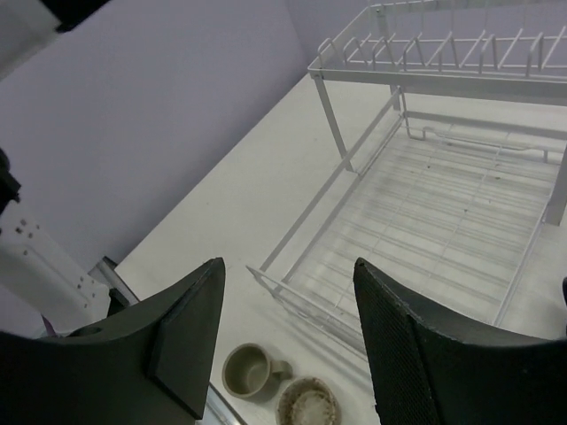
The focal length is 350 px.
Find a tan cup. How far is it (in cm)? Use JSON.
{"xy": [252, 375], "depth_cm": 46.8}
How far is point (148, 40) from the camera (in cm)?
67.6
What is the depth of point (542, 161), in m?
0.511
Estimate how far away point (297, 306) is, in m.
0.517
